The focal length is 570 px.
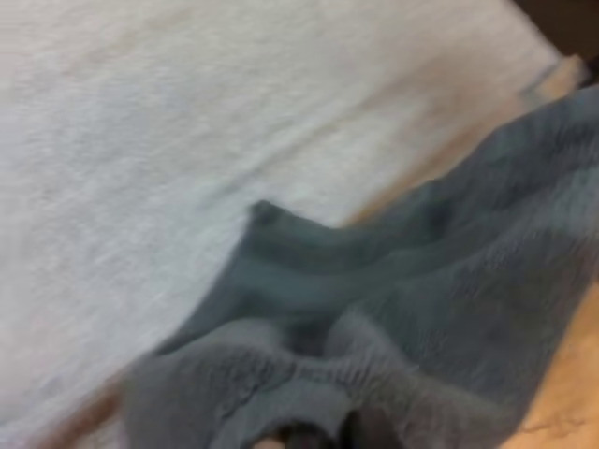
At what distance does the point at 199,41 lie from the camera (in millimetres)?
416

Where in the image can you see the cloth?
(393, 319)

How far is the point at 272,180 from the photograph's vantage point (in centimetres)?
41.2

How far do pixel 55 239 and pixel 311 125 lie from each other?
20.0cm

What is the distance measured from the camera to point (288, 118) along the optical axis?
431 mm

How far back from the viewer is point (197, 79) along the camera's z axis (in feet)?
1.334

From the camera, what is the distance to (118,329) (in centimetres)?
34.3

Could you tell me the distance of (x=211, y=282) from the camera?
0.343 meters

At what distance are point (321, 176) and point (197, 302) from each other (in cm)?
14.0

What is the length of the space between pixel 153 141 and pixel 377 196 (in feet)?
0.572

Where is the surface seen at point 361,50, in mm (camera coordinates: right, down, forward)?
(43, -153, 480)

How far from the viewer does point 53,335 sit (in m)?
0.329

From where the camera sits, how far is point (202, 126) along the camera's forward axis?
1.311 feet

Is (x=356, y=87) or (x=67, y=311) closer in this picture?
(x=67, y=311)

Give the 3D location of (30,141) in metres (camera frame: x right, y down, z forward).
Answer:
(-0.170, -0.056, 0.350)

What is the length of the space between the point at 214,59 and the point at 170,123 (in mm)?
64

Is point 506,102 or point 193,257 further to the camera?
point 506,102
